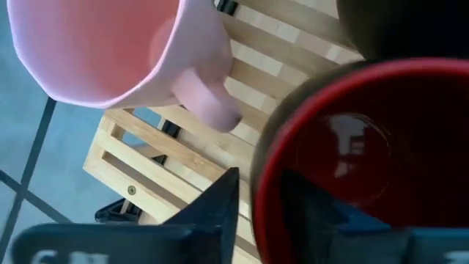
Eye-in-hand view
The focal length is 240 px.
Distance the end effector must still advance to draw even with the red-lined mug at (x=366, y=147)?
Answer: 2.0in
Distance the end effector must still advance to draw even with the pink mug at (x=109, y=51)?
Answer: 2.2in
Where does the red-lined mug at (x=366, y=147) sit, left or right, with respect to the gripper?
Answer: right
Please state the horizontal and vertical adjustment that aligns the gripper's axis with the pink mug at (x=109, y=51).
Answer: left: 3.5in, up: 2.1in
